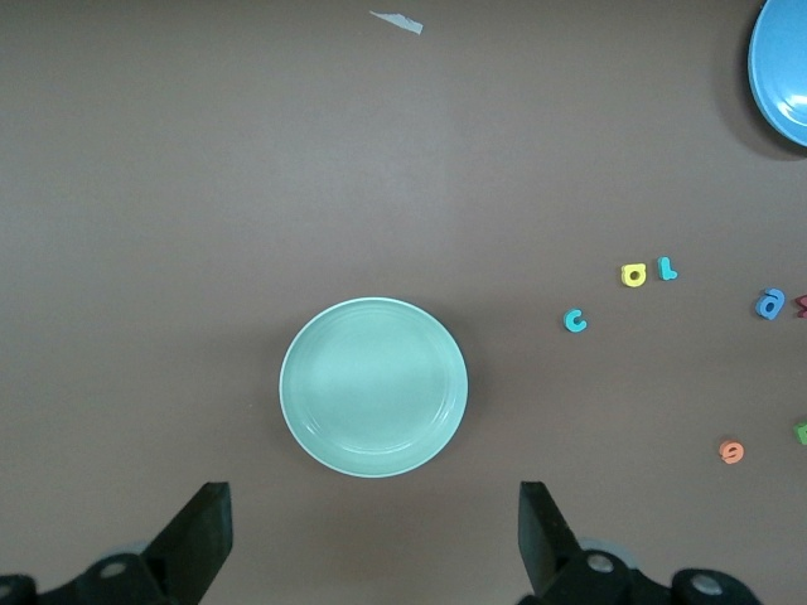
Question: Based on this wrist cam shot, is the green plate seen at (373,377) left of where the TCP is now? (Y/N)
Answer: Y.

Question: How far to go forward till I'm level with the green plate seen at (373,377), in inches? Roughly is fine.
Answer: 15 in.

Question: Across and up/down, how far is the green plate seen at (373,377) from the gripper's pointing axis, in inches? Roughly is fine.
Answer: Left: 1 in / down: 2 in.

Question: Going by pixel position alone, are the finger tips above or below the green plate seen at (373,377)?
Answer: Below.

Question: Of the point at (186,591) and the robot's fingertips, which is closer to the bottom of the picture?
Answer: The point at (186,591).

